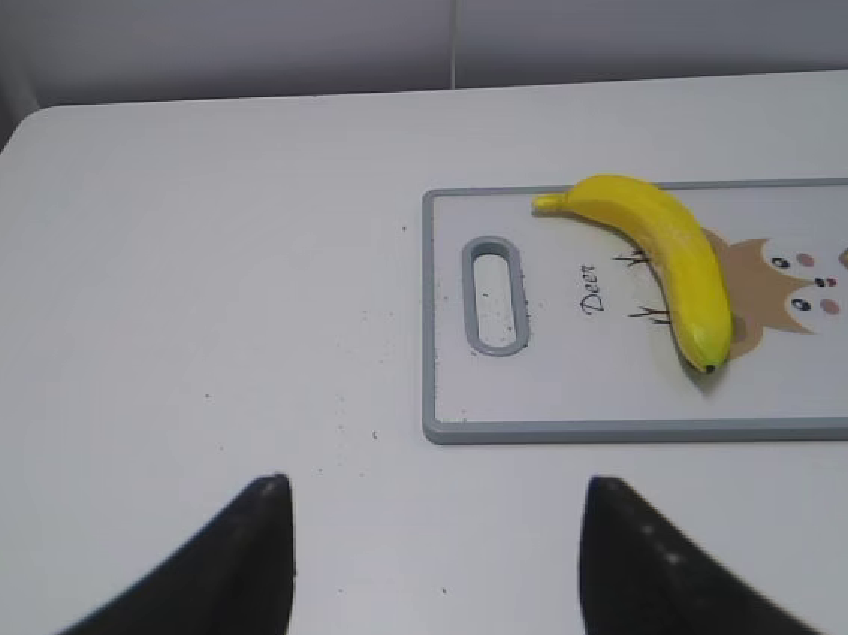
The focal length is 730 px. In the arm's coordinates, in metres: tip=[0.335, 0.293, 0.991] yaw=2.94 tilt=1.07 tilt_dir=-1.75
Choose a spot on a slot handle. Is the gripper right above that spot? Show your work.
Slot handle: at (489, 292)
Where the gripper would land: below the image
Error right in the image ≈ 0.032 m
Error up in the image ≈ 0.288 m
Image right, in the arm's axes = (cos(yaw), sin(yaw)) = (cos(2.94), sin(2.94)) = (-0.980, 0.200)
Image up, in the arm's axes = (-sin(yaw), cos(yaw)) = (-0.200, -0.980)
Move = error right · image right + error up · image up = 0.032 · (-0.980, 0.200) + 0.288 · (-0.200, -0.980) = (-0.089, -0.276) m
Target = tip + move = (0.335, 0.293) + (-0.089, -0.276) = (0.246, 0.017) m
Distance to move = √((-0.089)² + (-0.276)²) = 0.290 m
Lined up (within 0.02 m)? 0.290 ≥ 0.02, so no
